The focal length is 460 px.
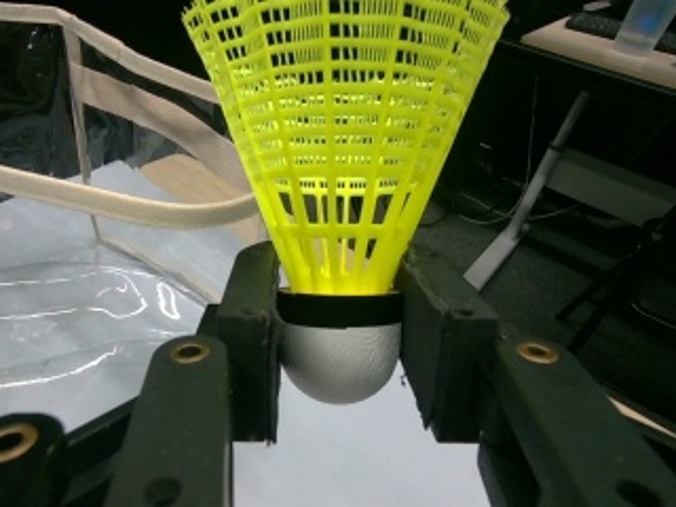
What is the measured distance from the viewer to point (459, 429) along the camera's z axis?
0.080 meters

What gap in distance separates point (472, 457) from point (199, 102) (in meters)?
0.302

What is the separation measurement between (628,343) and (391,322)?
5.079ft

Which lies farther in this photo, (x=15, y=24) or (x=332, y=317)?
(x=15, y=24)

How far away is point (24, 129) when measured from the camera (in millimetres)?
353

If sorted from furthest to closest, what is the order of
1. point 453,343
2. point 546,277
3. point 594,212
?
1. point 594,212
2. point 546,277
3. point 453,343

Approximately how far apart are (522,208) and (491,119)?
1.006 feet

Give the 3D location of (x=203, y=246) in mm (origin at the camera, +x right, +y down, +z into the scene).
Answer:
(-136, -7, 456)

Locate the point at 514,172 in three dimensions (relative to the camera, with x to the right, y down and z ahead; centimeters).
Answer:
(67.1, -31.2, 181.9)

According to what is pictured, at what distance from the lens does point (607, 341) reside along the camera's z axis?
1372mm

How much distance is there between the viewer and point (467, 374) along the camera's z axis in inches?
3.02

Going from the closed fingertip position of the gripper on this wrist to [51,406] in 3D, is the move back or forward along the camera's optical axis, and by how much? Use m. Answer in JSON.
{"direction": "forward", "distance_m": 0.189}

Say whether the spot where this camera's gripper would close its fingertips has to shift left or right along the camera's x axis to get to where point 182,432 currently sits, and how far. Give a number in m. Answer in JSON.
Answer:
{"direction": "left", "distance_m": 0.017}

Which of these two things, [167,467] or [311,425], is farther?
[311,425]

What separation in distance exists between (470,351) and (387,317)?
0.73 inches

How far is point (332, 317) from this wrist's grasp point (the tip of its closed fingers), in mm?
28

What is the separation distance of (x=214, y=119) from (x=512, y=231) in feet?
4.875

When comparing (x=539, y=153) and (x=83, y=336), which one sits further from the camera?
(x=539, y=153)

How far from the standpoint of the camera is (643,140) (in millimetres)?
1412

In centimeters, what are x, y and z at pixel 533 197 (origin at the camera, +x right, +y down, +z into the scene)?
(61.9, -17.9, 151.9)

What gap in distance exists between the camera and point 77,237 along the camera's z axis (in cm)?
43.1

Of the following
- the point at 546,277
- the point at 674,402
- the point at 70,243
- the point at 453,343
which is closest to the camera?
the point at 453,343

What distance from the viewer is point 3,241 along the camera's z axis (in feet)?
1.337

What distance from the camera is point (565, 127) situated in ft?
4.505

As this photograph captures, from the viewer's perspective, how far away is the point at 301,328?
0.086 m

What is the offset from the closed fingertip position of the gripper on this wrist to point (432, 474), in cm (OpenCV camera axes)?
(6.5, 14.5, 20.8)

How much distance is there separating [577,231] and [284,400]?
1.708 m
